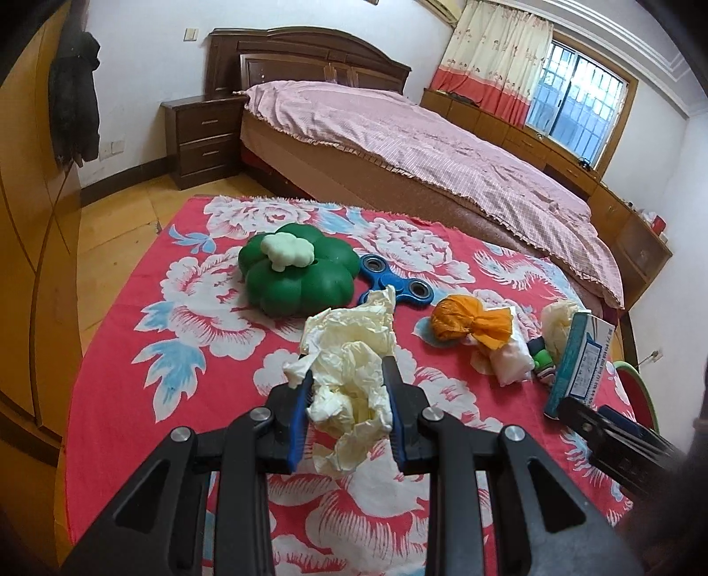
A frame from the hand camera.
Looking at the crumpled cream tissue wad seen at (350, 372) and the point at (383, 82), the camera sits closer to the crumpled cream tissue wad seen at (350, 372).
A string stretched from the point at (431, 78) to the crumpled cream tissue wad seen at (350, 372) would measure 3745mm.
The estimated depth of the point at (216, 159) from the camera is 1298mm.
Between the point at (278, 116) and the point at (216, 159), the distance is 489mm.
